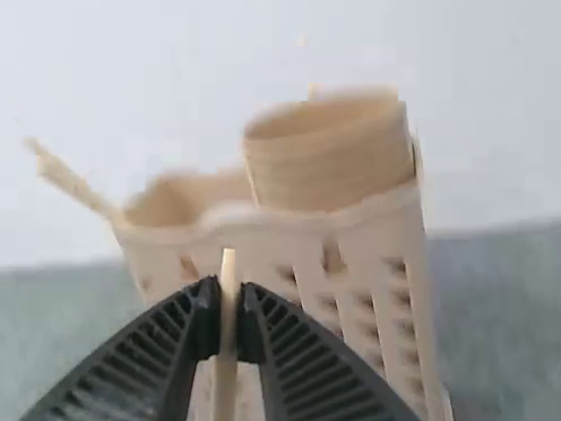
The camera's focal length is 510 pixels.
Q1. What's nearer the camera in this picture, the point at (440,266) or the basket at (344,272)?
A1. the basket at (344,272)

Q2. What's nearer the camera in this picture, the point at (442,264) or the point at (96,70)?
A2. the point at (442,264)

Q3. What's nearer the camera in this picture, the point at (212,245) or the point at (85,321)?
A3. the point at (212,245)

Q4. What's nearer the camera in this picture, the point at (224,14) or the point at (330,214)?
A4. the point at (330,214)

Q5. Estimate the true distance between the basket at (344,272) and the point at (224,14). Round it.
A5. 32 centimetres

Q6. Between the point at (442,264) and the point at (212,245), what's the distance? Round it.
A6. 25 centimetres

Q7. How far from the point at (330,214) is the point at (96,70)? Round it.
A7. 40 centimetres

